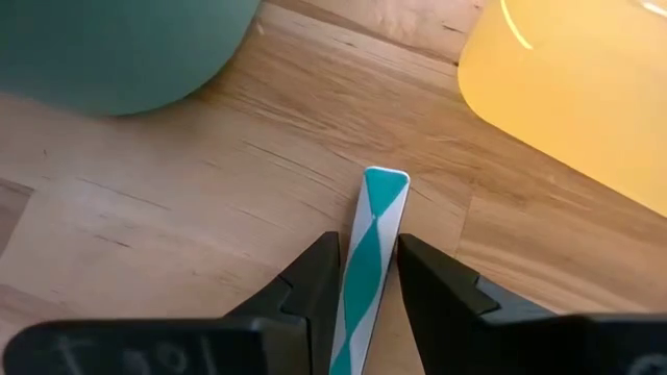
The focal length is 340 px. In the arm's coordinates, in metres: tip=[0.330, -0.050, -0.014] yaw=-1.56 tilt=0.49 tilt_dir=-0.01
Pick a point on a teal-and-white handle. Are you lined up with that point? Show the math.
Teal-and-white handle: pixel (372, 223)
Spot straight below the gripper: (372, 244)
Gap right in the image: about 0.000 m
Gap up in the image: about 0.006 m
Image right, in the arm's axes = (cos(yaw), sin(yaw)) = (cos(-1.56), sin(-1.56)) = (0.011, -1.000)
Image up, in the arm's axes = (-sin(yaw), cos(yaw)) = (1.000, 0.011)
Move = gap right * image right + gap up * image up = 0.000 * (0.011, -1.000) + 0.006 * (1.000, 0.011) = (0.006, 0.000) m
New position = tip + move = (0.330, -0.050) + (0.006, 0.000) = (0.336, -0.050) m
Length of the move = sqrt(0.006^2 + 0.000^2) = 0.006 m
Lined up (within 0.02 m)? 0.006 < 0.02, so yes
